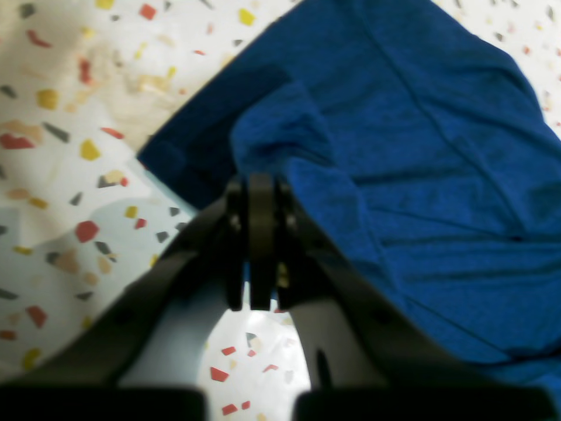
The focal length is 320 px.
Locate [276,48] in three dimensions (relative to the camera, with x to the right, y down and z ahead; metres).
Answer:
(-0.004, -0.115, 0.227)

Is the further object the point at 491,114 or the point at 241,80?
the point at 491,114

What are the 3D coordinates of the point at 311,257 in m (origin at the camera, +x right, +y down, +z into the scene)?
(0.008, 0.012, 0.081)

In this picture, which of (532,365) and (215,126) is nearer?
(215,126)

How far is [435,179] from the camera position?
0.27m

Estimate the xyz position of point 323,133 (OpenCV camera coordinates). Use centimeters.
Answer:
(3.1, -5.6, 23.5)

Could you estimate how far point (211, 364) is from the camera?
221 mm

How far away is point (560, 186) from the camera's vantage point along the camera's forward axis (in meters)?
0.31

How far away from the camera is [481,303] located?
0.28m

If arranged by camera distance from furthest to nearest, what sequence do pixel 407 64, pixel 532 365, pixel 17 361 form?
pixel 532 365, pixel 407 64, pixel 17 361

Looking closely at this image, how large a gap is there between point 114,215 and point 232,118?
0.335 feet

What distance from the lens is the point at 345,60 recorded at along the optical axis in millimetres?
240

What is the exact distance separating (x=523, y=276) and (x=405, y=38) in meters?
0.23

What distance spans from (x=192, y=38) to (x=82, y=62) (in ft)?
0.24

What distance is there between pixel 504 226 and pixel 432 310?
0.331ft

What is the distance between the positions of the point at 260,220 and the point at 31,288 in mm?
177

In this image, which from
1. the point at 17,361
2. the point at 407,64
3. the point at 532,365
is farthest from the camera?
the point at 532,365

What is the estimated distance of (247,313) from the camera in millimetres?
228

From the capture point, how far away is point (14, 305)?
182 mm

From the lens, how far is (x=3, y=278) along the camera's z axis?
0.589 ft

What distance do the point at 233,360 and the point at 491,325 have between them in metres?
0.22

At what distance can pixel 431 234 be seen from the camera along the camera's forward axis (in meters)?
0.27
